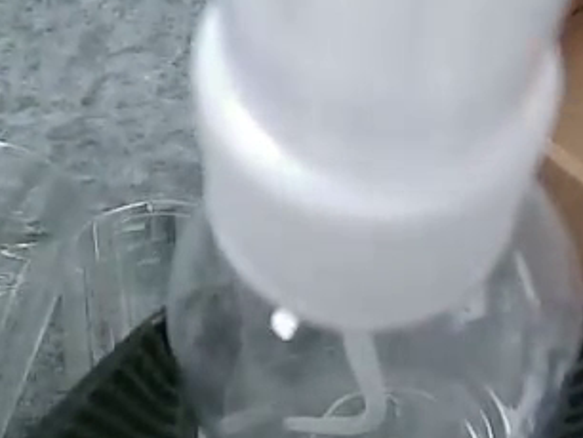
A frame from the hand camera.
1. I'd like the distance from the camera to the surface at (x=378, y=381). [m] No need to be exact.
0.10 m
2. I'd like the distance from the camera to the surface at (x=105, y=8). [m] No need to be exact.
0.31 m
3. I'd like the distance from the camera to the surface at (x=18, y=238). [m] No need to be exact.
0.25 m
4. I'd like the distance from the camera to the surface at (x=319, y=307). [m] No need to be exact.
0.08 m
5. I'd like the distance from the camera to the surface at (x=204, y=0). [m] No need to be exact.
0.32 m
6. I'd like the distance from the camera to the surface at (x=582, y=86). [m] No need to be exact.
0.29 m
